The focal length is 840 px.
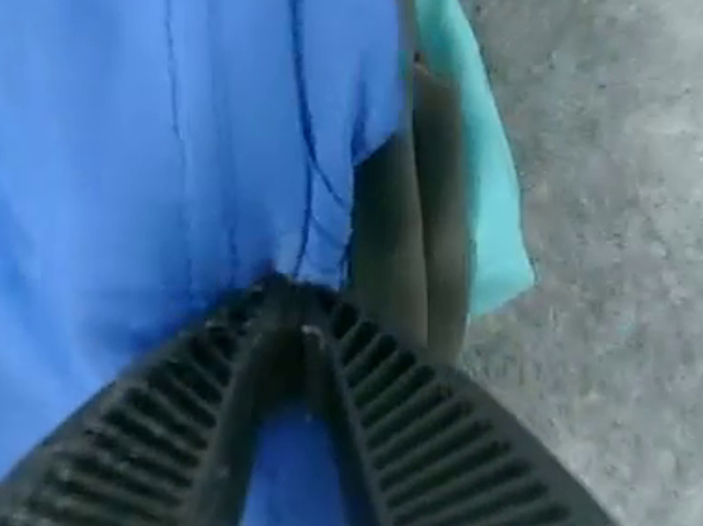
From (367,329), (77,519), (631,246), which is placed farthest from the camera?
(631,246)

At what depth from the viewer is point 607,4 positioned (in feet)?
0.591

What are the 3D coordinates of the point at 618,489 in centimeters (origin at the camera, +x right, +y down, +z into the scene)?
(5.5, 4.7, 18.1)

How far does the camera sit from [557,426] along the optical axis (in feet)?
0.594

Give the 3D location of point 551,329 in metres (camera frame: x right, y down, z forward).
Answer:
(0.042, 0.014, 0.181)

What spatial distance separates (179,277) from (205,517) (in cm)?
4.5

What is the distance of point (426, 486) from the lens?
3.70 inches

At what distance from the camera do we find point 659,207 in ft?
0.591

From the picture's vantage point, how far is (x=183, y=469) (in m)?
0.095

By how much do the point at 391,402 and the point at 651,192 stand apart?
0.101m

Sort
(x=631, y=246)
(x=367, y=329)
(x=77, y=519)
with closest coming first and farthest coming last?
1. (x=77, y=519)
2. (x=367, y=329)
3. (x=631, y=246)

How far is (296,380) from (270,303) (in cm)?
1.2

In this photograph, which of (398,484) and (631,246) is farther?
(631,246)

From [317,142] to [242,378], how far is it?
39 mm

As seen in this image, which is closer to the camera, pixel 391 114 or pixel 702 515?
pixel 391 114

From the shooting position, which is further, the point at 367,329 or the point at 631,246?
the point at 631,246

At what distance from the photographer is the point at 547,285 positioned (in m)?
0.180

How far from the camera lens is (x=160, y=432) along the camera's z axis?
98 mm

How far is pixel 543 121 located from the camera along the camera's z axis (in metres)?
0.182

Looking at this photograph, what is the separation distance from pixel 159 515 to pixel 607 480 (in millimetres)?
118

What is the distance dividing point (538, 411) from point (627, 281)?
0.110 ft

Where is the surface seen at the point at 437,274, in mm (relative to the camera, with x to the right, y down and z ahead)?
(14, 2, 142)

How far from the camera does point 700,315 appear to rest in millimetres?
181
